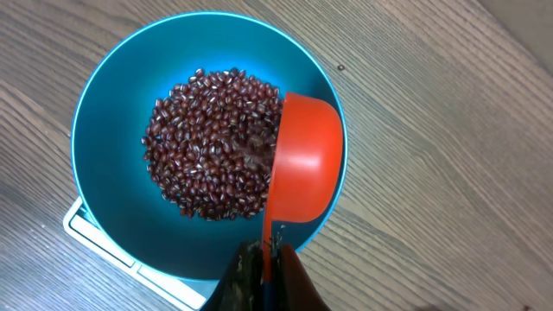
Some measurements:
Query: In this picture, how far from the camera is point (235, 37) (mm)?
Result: I'd estimate 189mm.
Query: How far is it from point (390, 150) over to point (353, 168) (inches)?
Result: My estimate is 1.7in.
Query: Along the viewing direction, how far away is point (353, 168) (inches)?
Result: I'd estimate 11.2in.
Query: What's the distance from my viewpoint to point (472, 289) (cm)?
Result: Somewhere near 30.3cm.
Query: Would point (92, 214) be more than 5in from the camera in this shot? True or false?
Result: true
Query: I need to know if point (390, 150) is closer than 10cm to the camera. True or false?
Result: false
